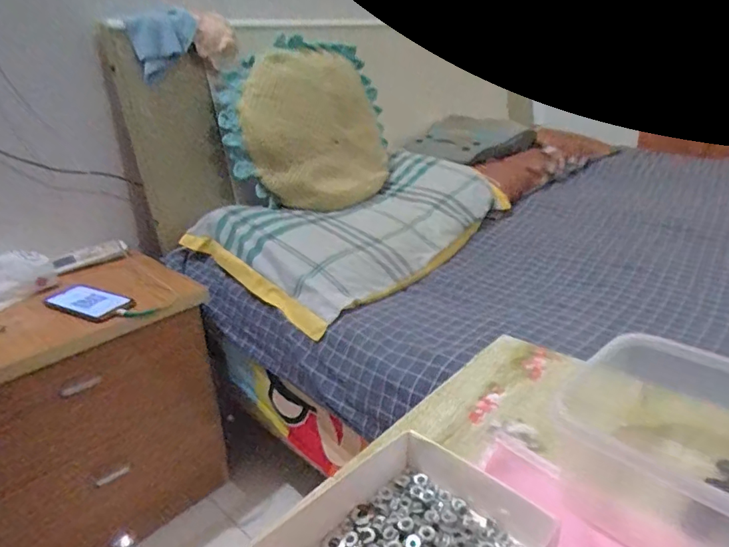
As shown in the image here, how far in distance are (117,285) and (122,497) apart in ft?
1.208

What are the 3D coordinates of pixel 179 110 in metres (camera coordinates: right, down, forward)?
(-0.467, -0.410, 1.276)

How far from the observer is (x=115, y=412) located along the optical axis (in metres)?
0.808

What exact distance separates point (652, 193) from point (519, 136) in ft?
1.302

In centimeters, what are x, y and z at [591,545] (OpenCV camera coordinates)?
(16.0, 19.1, 35.5)

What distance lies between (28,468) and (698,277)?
1204 millimetres

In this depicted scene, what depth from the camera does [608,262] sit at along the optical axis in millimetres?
1043

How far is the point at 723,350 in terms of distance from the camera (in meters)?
0.771

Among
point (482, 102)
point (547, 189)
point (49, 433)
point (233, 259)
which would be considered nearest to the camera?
point (49, 433)

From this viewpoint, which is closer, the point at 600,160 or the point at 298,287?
the point at 298,287

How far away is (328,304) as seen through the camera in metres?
0.853

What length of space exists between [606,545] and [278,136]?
1.040 m

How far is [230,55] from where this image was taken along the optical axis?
4.688 feet

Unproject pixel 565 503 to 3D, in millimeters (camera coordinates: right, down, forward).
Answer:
(154, 176, 386)

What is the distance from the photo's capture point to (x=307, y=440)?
0.823 meters

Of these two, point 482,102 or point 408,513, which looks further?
point 482,102

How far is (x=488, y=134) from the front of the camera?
1.504 m

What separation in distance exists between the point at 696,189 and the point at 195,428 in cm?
142.7

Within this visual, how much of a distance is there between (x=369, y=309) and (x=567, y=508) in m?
0.510

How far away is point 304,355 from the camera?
0.815 m

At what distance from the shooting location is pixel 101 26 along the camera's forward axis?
1.434m

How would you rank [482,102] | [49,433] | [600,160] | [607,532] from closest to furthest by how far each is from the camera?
[607,532]
[49,433]
[600,160]
[482,102]

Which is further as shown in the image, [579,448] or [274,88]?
[274,88]
